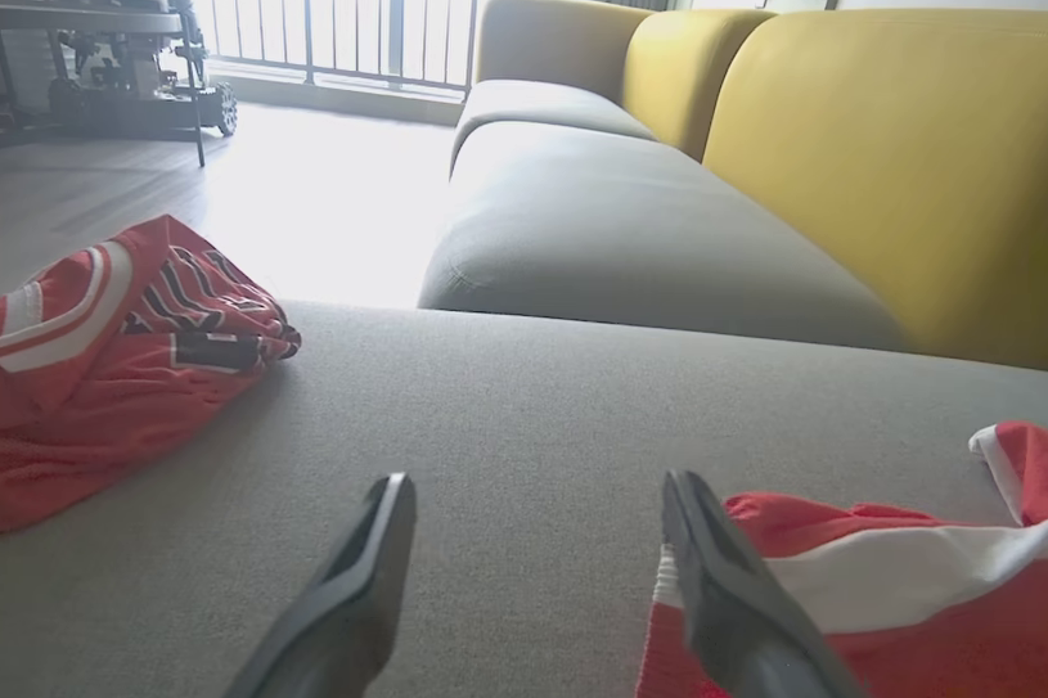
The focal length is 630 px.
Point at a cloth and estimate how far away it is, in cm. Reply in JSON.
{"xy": [68, 386], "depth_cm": 27.3}
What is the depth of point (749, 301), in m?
0.679
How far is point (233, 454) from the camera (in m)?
0.305
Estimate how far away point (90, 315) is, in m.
0.291
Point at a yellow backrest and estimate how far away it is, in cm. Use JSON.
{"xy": [1046, 167], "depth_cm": 59.0}
